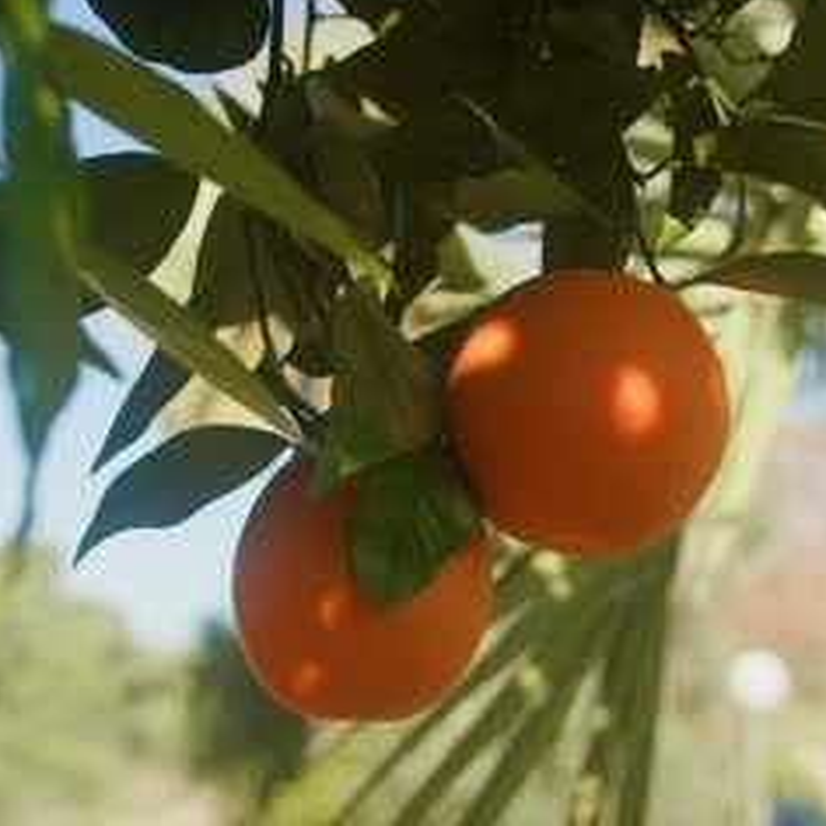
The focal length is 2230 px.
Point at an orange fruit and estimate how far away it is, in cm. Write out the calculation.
Location: (586, 411)
Opposite edges: (551, 274), (621, 551)
Apparent size = sqrt((621 - 551)^2 + (551 - 274)^2) = 286 px
True size ≈ 7.0 cm
Depth = focal length * true size / apparent size = 2230 * 7.0 / 286 = 54.6 cm
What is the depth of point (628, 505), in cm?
55.6
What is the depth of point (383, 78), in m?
0.57
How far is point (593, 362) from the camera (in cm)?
54.6
